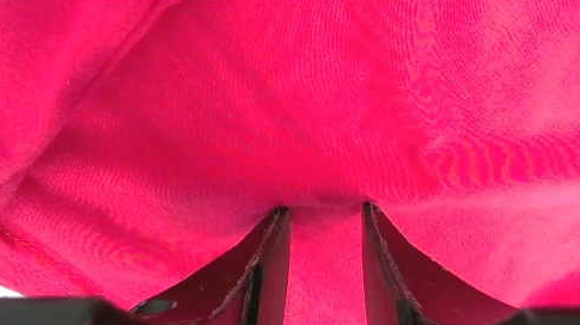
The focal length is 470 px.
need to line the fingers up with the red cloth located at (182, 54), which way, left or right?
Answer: Left.
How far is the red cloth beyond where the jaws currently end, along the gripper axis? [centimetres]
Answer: 1.6 cm.
